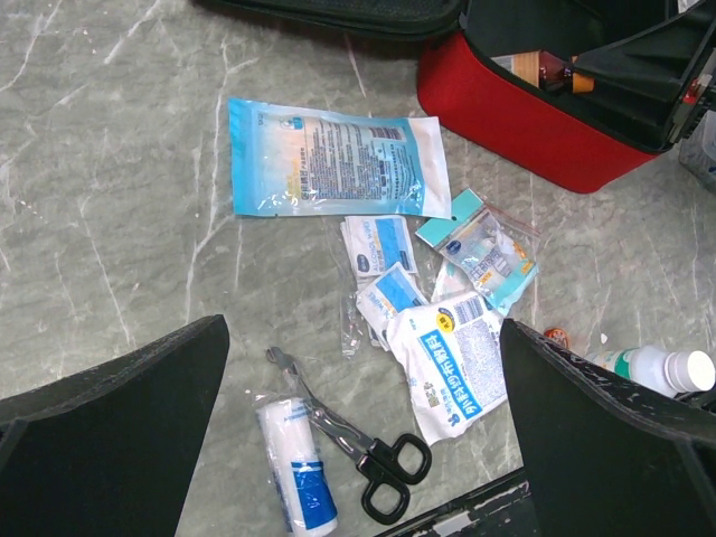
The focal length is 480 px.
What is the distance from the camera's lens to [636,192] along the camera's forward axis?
1.662ft

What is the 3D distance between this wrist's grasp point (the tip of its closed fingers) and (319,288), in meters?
0.21

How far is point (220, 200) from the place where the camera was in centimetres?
35.0

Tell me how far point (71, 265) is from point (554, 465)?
305 mm

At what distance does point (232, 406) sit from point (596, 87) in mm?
368

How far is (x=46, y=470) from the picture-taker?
7.2cm

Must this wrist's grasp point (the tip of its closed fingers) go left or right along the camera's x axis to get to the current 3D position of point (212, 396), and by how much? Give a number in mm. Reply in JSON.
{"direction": "left", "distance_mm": 43}

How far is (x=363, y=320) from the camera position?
14.27 inches

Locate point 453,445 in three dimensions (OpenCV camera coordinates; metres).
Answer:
(0.073, 0.134, 0.361)

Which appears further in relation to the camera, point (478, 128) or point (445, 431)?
point (478, 128)

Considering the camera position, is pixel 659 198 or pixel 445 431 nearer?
pixel 445 431

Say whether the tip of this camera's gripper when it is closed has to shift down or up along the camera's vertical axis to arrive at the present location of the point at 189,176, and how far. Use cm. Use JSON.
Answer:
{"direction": "up", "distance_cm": 8.4}

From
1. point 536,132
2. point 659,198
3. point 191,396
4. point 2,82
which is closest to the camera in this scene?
point 191,396

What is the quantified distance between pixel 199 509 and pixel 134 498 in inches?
9.02

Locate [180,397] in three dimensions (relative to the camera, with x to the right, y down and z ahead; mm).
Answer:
(-42, 31, 118)

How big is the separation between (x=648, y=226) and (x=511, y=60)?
0.817ft

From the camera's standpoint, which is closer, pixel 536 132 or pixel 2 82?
pixel 2 82

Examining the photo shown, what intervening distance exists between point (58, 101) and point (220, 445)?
0.826ft

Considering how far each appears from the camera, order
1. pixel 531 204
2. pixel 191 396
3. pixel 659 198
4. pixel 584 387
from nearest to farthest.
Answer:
pixel 584 387
pixel 191 396
pixel 531 204
pixel 659 198

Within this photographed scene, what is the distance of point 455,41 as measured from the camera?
14.43 inches

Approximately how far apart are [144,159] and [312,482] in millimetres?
242

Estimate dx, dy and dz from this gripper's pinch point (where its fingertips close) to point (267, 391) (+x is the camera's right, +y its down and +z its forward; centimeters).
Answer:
(-6.1, 6.4, 17.7)

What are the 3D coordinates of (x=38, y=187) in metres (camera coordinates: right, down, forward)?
(-0.201, -0.051, 0.312)

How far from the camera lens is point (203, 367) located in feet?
0.43

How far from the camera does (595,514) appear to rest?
0.265 feet

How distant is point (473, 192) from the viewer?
0.42m

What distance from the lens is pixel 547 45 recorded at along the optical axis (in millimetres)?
508
